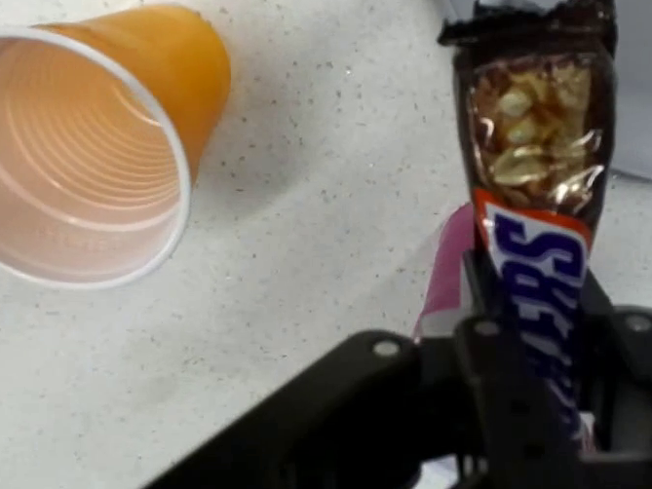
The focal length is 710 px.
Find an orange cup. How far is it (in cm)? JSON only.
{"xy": [68, 109], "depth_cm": 29.8}
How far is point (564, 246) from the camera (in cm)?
14.2
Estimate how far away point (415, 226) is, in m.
0.363
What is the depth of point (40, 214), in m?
0.267
